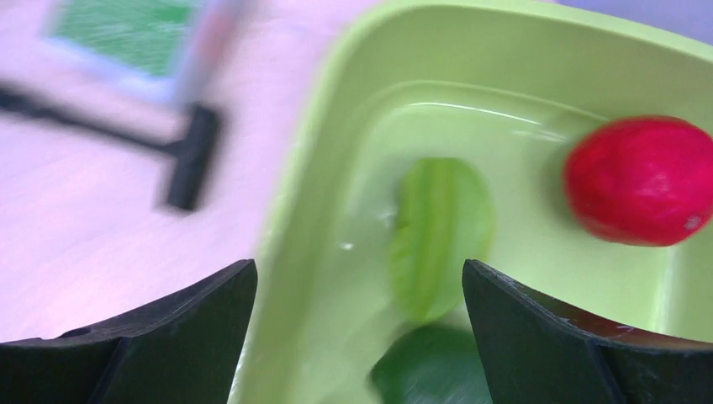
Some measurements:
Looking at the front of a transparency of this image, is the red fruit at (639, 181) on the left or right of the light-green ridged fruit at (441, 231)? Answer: right
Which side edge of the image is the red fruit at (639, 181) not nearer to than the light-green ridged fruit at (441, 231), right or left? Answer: left
